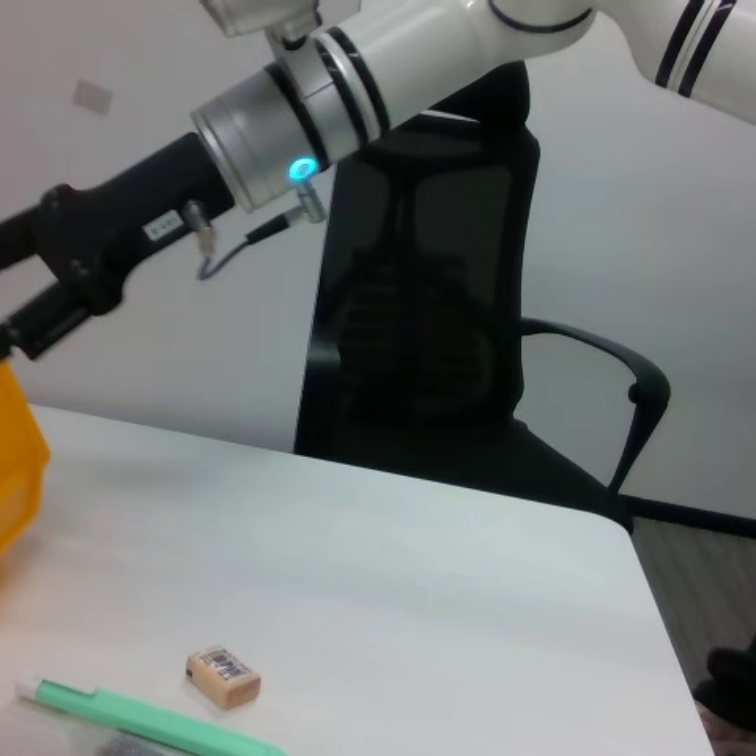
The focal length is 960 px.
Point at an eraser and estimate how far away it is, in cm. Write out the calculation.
Pixel: (219, 676)
Edges: (196, 654), (249, 701)
Size in the image = √((249 − 196)² + (701 − 654)²) = 71 px
Physical size ≈ 3.4 cm
Depth = focal length × physical size / size in the image = 960 × 3.4 / 71 = 46.0 cm
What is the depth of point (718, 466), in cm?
266.4
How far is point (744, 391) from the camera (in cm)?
258.7
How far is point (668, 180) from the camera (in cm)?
244.2
